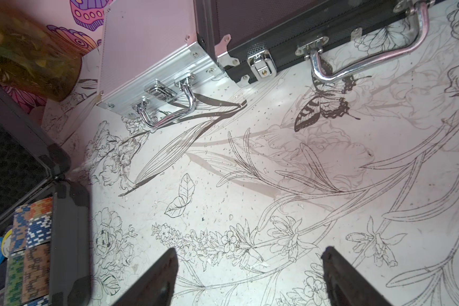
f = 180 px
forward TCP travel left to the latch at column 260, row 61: 165 mm
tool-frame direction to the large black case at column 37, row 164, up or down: down
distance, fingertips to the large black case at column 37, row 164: 433 mm
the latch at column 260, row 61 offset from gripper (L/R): 11 mm to the right
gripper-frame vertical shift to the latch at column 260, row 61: 87 mm up
